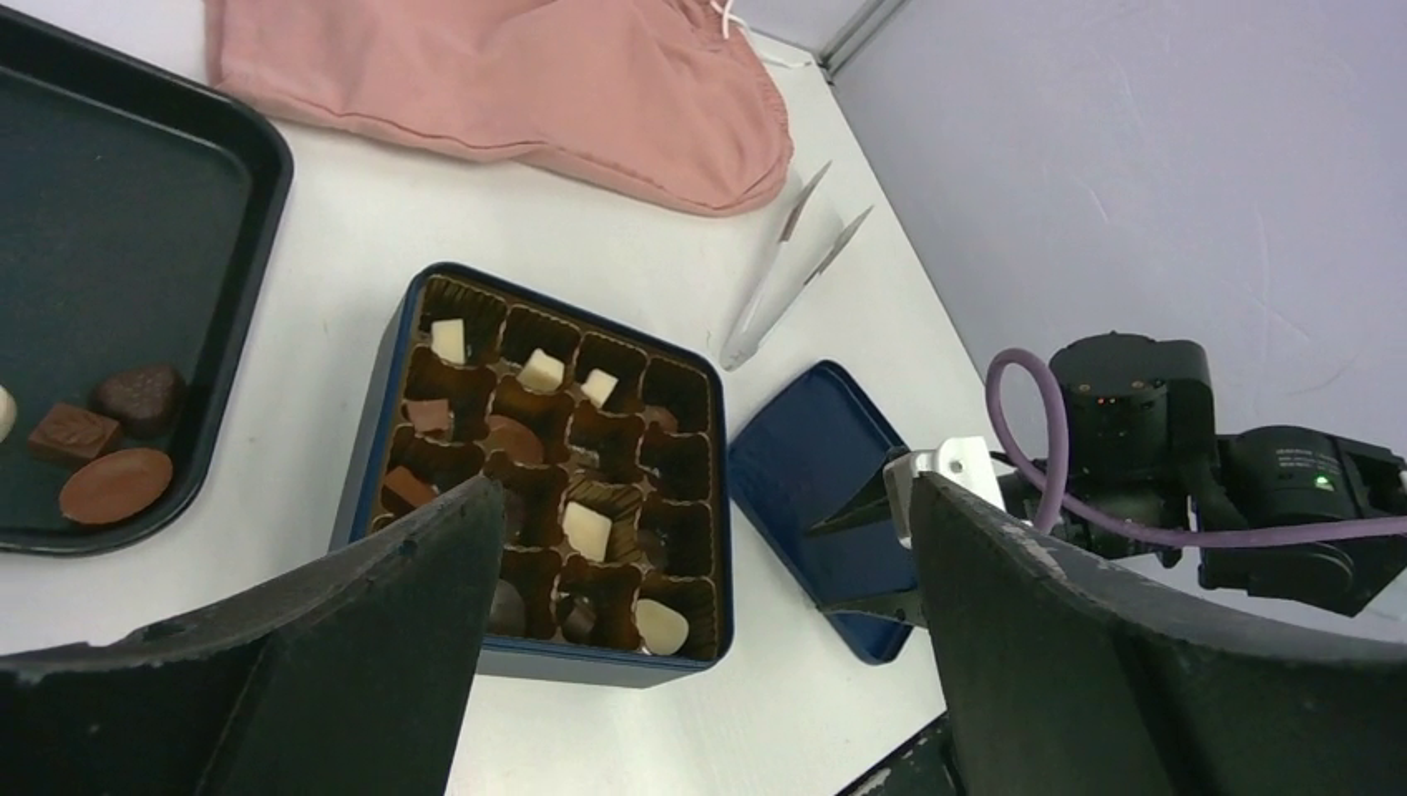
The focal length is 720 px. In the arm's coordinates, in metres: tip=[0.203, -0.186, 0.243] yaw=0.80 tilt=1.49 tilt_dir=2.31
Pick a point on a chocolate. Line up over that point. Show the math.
Chocolate: pixel (120, 485)
Going straight down, the gripper lands at: (392, 690)
Gap right in the image ≈ -0.119 m
Gap up in the image ≈ 0.057 m
Image right, in the arm's axes = (cos(yaw), sin(yaw)) = (cos(0.80), sin(0.80)) = (0.697, 0.717)
Image up, in the arm's axes = (-sin(yaw), cos(yaw)) = (-0.717, 0.697)
Move = gap right × image right + gap up × image up = -0.119 × (0.697, 0.717) + 0.057 × (-0.717, 0.697) = (-0.124, -0.046) m
New position = tip + move = (0.203, -0.186) + (-0.124, -0.046) = (0.079, -0.232) m
Distance to move = √((-0.124)² + (-0.046)²) = 0.132 m
Already lined up (within 0.02 m)? 0.132 ≥ 0.02, so no
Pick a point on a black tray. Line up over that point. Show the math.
Black tray: pixel (143, 165)
Going straight down, the gripper lands at: (392, 690)
Gap right in the image ≈ -0.171 m
Gap up in the image ≈ 0.220 m
Image right, in the arm's axes = (cos(yaw), sin(yaw)) = (cos(0.80), sin(0.80)) = (0.697, 0.717)
Image up, in the arm's axes = (-sin(yaw), cos(yaw)) = (-0.717, 0.697)
Move = gap right × image right + gap up × image up = -0.171 × (0.697, 0.717) + 0.220 × (-0.717, 0.697) = (-0.277, 0.031) m
New position = tip + move = (0.203, -0.186) + (-0.277, 0.031) = (-0.074, -0.155) m
Distance to move = √((-0.277)² + 0.031²) = 0.279 m
Already lined up (within 0.02 m)? 0.279 ≥ 0.02, so no
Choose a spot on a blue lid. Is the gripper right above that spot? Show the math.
Blue lid: pixel (808, 451)
Going straight down, the gripper lands at: (392, 690)
Gap right in the image ≈ 0.258 m
Gap up in the image ≈ 0.200 m
Image right, in the arm's axes = (cos(yaw), sin(yaw)) = (cos(0.80), sin(0.80)) = (0.697, 0.717)
Image up, in the arm's axes = (-sin(yaw), cos(yaw)) = (-0.717, 0.697)
Move = gap right × image right + gap up × image up = 0.258 × (0.697, 0.717) + 0.200 × (-0.717, 0.697) = (0.036, 0.324) m
New position = tip + move = (0.203, -0.186) + (0.036, 0.324) = (0.239, 0.138) m
Distance to move = √(0.036² + 0.324²) = 0.326 m
Lined up (within 0.02 m)? 0.326 ≥ 0.02, so no
